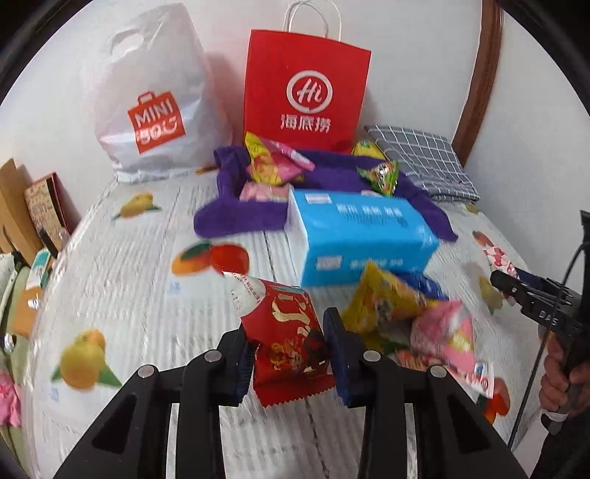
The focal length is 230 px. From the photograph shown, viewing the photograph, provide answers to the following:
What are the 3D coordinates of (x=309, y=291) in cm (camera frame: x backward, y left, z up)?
(-21.1, -1.9, -3.3)

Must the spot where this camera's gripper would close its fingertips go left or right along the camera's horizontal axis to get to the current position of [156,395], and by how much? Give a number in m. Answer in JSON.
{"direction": "left", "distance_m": 0.044}

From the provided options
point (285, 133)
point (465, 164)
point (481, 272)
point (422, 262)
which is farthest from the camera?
point (465, 164)

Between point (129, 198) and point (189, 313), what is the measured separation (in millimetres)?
255

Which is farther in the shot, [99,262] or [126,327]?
[99,262]

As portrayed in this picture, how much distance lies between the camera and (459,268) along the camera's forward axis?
10.41 inches

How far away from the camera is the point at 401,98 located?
443 millimetres

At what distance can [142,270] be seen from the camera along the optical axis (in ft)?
0.667

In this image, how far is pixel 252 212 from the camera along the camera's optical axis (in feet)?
0.817

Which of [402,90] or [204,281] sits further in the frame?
[402,90]

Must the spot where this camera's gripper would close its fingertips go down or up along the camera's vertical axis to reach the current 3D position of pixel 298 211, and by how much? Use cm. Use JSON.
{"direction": "up", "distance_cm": 7.5}

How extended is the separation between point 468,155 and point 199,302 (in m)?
0.861

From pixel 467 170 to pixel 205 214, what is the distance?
811 mm

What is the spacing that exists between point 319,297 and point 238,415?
0.415 ft

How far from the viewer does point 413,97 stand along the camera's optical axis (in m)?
0.440

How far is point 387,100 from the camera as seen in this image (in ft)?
1.461

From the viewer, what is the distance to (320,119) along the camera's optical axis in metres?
0.368

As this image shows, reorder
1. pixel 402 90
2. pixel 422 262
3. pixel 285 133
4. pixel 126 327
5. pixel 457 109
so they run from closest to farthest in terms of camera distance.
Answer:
pixel 126 327 → pixel 422 262 → pixel 285 133 → pixel 402 90 → pixel 457 109

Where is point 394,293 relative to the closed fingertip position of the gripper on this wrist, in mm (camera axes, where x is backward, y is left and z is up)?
(-26, -79, 7)

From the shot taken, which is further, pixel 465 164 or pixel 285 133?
pixel 465 164

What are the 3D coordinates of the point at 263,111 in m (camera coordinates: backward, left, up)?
(-0.344, 0.047, 0.258)

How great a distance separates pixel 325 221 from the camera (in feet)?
0.648

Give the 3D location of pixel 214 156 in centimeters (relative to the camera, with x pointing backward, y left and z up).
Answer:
(-36.6, 13.7, 18.0)

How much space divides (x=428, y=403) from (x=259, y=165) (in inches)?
12.71

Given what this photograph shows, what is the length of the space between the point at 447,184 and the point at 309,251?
1.533 feet

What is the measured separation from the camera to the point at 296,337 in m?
0.089

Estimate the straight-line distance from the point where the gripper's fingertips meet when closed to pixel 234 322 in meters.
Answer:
0.071
